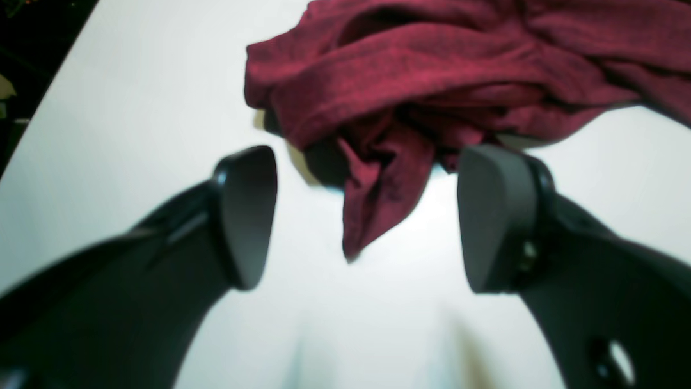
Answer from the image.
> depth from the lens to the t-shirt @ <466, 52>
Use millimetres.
173
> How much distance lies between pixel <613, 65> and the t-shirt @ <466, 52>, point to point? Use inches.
3.8
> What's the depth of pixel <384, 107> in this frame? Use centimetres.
16.6
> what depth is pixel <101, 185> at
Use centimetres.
25.2
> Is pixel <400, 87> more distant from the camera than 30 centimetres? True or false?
False
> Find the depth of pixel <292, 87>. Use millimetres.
191
